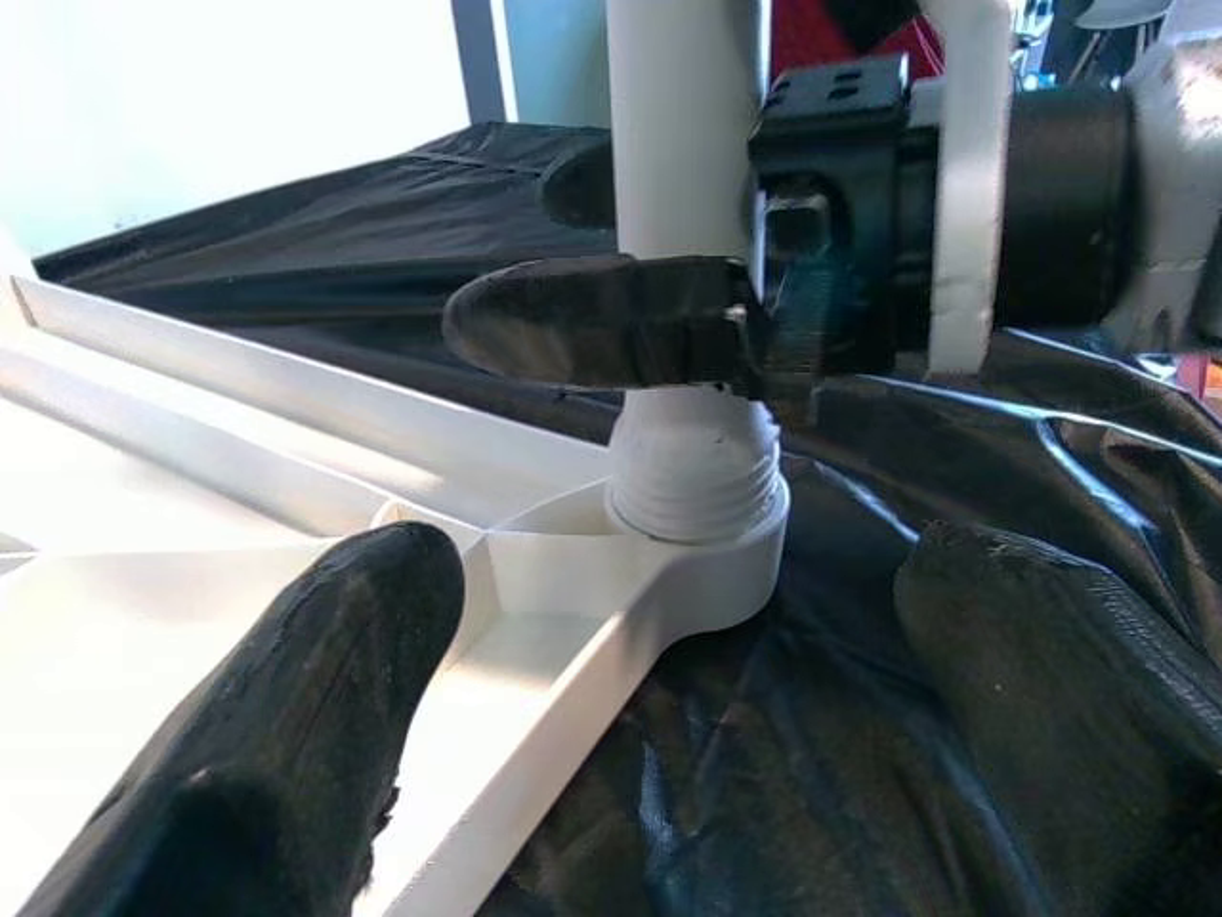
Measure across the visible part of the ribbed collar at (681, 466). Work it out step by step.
True size ~ 4.7 cm
Opposite edges: (610, 470), (778, 462)
Size in the image = sqrt((778 - 610)**2 + (470 - 462)**2) = 168 px
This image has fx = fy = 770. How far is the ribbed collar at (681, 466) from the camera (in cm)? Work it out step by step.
Depth = focal length * true size / size in the image = 770 * 4.7 / 168 = 21.5 cm
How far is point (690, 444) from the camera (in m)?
0.20
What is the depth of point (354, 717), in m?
0.07
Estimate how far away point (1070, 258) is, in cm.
14.0
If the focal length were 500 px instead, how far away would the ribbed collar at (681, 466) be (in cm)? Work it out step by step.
Depth = focal length * true size / size in the image = 500 * 4.7 / 168 = 14.0 cm
